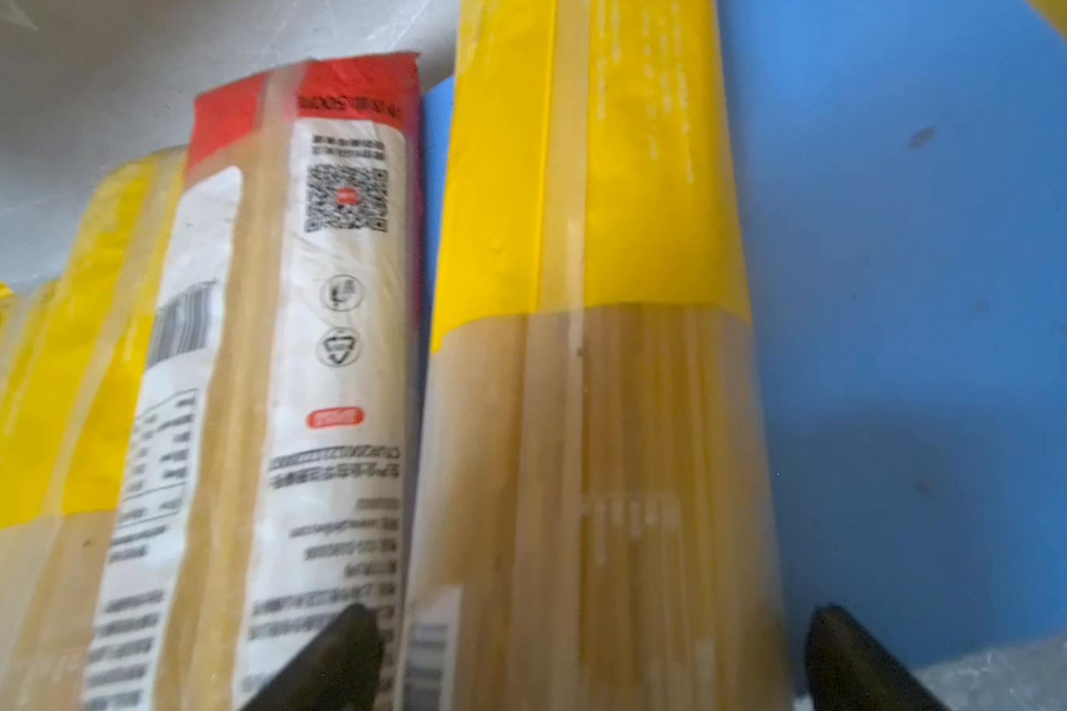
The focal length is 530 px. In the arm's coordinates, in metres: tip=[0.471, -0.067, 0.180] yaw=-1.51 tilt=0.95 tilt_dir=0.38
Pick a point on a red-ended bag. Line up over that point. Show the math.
Red-ended bag: at (313, 342)
Spot straight below the gripper: (591, 627)
Error right in the picture ≈ -0.076 m
Error up in the picture ≈ 0.061 m
Picture right, in the arm's axes = (cos(yaw), sin(yaw)) = (cos(-1.51), sin(-1.51)) = (0.061, -0.998)
Picture up, in the arm's axes = (-sin(yaw), cos(yaw)) = (0.998, 0.061)
Move = error right × picture right + error up × picture up = -0.076 × (0.061, -0.998) + 0.061 × (0.998, 0.061) = (0.056, 0.080) m
Target = tip + move = (0.471, -0.067) + (0.056, 0.080) = (0.527, 0.013) m
Distance to move = √(0.056² + 0.080²) = 0.098 m
Lined up to begin with (within 0.02 m)? 0.098 ≥ 0.02, so no
